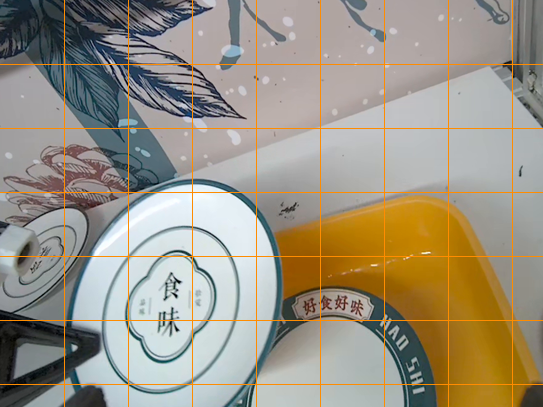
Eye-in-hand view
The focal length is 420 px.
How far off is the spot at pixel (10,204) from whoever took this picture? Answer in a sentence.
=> From the viewpoint of this photo, the spot at pixel (10,204) is 73.6 centimeters away.
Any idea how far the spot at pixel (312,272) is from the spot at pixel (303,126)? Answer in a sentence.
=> The estimated distance from the spot at pixel (303,126) to the spot at pixel (312,272) is 27.2 centimeters.
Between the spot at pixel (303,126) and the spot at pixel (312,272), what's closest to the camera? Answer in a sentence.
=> The spot at pixel (303,126) and the spot at pixel (312,272) differ in depth, and the closer of them is the spot at pixel (312,272).
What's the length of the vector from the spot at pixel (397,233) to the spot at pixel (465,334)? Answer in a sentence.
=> A string stretched from the spot at pixel (397,233) to the spot at pixel (465,334) would measure 10.6 centimeters.
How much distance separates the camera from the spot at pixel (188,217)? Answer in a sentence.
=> The spot at pixel (188,217) has a depth from the camera of 36.2 centimeters.
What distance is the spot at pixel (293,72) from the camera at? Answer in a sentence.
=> Measured from the camera, the spot at pixel (293,72) is 59.9 centimeters away.
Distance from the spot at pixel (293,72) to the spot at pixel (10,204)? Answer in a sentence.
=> The 3D distance between the spot at pixel (10,204) and the spot at pixel (293,72) comes to 51.2 centimeters.
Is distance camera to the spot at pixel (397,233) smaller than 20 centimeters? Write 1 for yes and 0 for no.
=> 0
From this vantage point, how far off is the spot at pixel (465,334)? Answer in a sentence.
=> Relative to the camera, the spot at pixel (465,334) sits at a depth of 36.7 centimeters.
